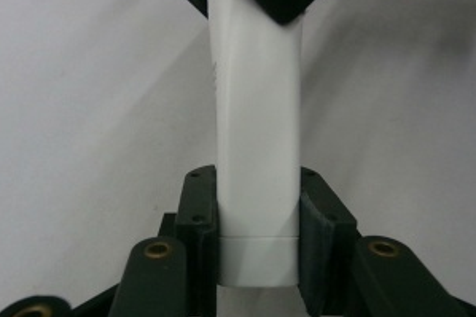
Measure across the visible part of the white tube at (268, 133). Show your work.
True size ≈ 1.8 cm
Edge pixels: (218, 133), (298, 133)
Apparent size = 298 - 218 = 80 px
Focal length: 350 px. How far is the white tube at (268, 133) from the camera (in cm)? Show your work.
Distance from the camera = focal length × true size / apparent size = 350 × 1.8 / 80 = 7.9 cm
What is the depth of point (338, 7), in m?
0.199
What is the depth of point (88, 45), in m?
0.204
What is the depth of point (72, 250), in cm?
13.3
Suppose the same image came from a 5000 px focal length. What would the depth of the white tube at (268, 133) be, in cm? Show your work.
Distance from the camera = focal length × true size / apparent size = 5000 × 1.8 / 80 = 112.5 cm
